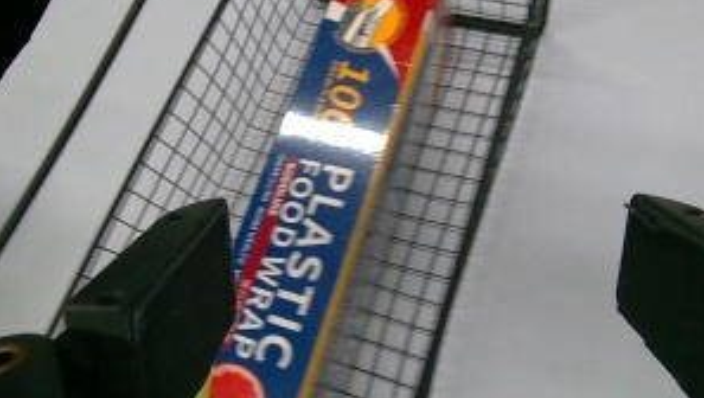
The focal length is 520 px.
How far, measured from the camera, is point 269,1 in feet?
1.113

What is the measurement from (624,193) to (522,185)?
0.157 feet

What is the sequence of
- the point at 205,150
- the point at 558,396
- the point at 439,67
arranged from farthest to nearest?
1. the point at 205,150
2. the point at 439,67
3. the point at 558,396

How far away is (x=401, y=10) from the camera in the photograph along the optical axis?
239 mm

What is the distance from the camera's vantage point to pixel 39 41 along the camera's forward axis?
38.2 cm

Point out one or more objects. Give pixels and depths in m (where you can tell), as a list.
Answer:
- basket wall (522, 58)
- box (321, 214): 0.214 m

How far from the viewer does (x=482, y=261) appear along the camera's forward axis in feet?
0.812

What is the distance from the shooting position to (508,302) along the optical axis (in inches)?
9.38

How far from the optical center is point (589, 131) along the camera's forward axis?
255mm

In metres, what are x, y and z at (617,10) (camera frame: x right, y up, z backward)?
(0.147, 0.104, -0.273)

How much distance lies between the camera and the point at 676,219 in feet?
0.265

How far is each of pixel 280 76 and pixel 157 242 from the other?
0.249 metres

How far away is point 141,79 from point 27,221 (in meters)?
0.112

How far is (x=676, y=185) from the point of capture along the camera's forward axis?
23.5 cm

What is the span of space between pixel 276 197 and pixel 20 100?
0.827 ft

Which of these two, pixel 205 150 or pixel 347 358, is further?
pixel 205 150

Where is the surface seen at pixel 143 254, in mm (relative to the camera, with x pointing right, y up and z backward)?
(-30, -8, -76)

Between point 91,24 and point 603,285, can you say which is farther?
point 91,24
